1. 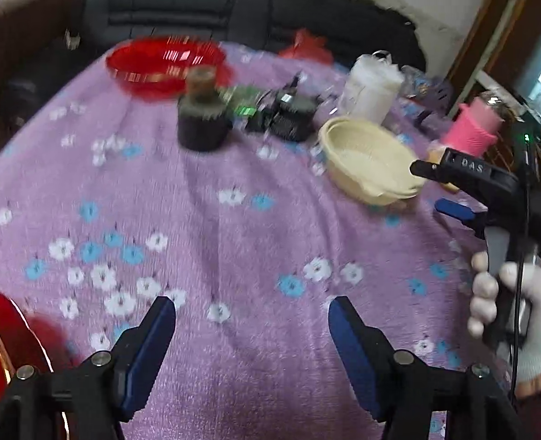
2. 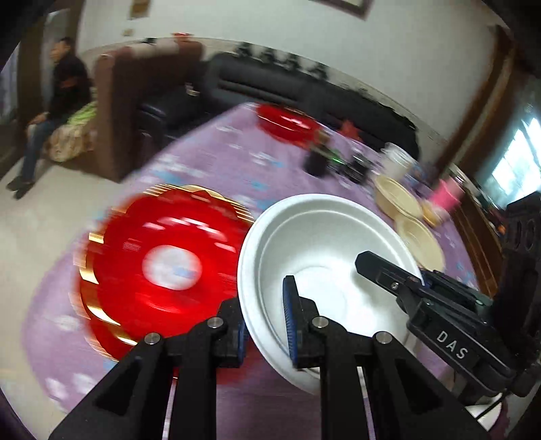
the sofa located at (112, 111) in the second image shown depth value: 780 mm
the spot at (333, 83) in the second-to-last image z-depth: 503 mm
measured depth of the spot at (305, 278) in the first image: 254 mm
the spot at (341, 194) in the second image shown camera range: 417 mm
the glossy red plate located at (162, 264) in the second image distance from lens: 171 mm
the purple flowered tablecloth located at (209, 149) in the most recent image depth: 377 mm
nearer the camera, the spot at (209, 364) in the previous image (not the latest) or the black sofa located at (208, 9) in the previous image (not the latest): The spot at (209, 364) in the previous image (not the latest)
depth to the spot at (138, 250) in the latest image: 168 mm
